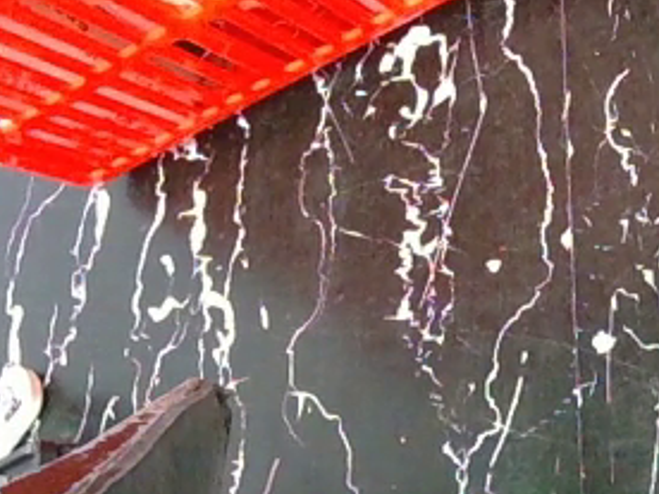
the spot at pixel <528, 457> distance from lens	26.9 cm
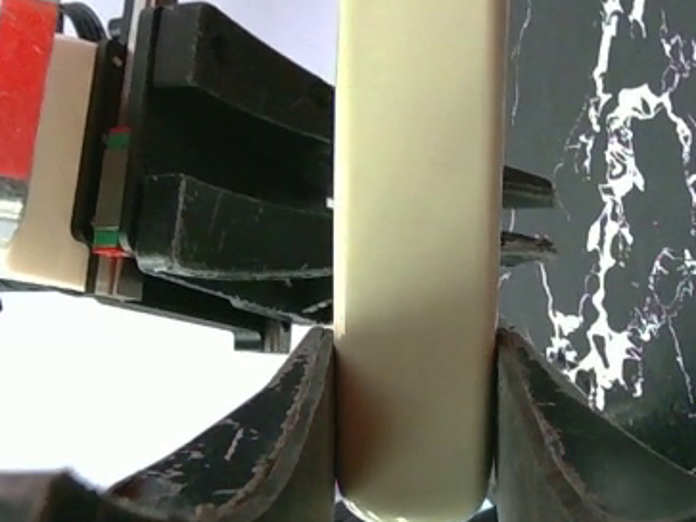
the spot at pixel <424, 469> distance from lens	13.1 cm
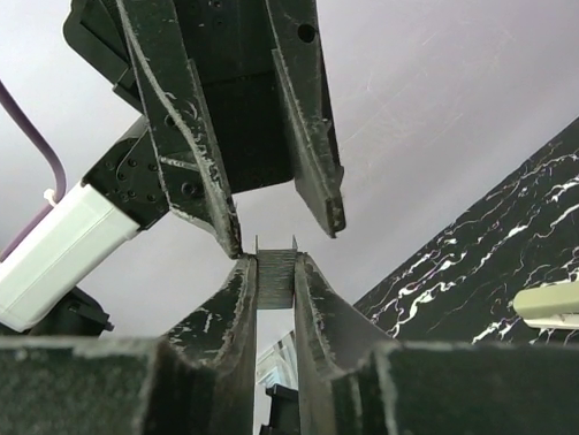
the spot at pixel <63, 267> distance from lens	35.6 cm
